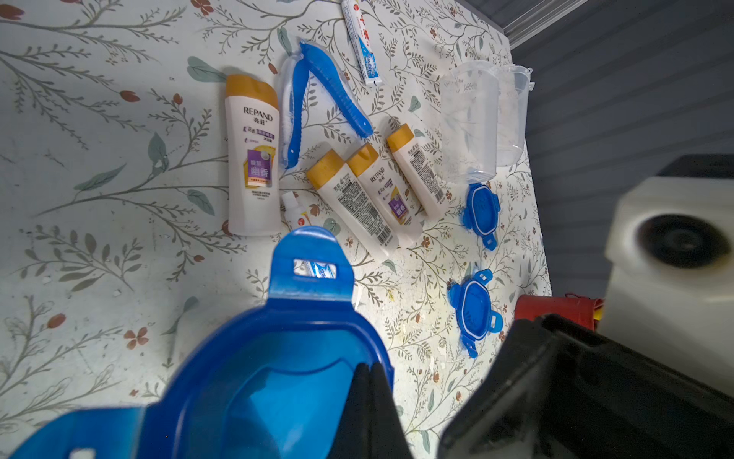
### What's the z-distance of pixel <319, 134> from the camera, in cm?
26.5 cm

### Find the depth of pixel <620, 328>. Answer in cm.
11.7 cm

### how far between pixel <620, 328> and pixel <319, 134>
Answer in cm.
25.8 cm

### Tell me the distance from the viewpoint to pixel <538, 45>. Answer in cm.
60.7 cm

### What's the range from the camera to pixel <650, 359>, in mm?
109 mm

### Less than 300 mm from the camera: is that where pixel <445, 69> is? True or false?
false

